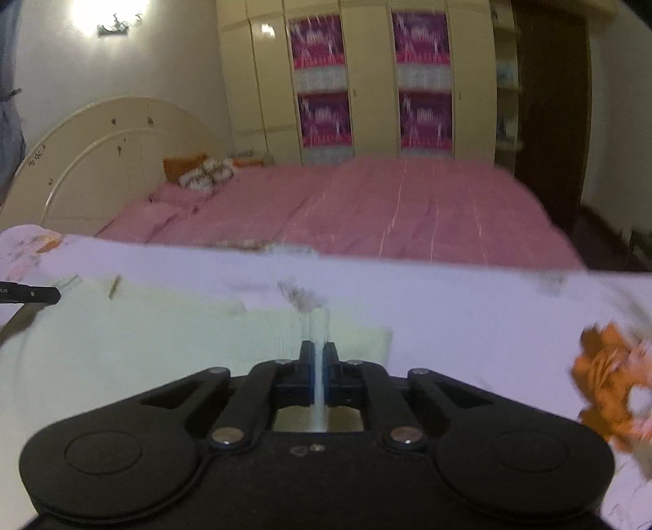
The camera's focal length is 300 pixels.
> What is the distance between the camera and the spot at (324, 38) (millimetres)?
1562 mm
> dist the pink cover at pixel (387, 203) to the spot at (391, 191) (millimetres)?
135 mm
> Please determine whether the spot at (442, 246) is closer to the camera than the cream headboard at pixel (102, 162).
yep
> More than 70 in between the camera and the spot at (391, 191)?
nope
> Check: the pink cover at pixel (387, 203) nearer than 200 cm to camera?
yep
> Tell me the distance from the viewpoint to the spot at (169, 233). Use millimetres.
1095 mm
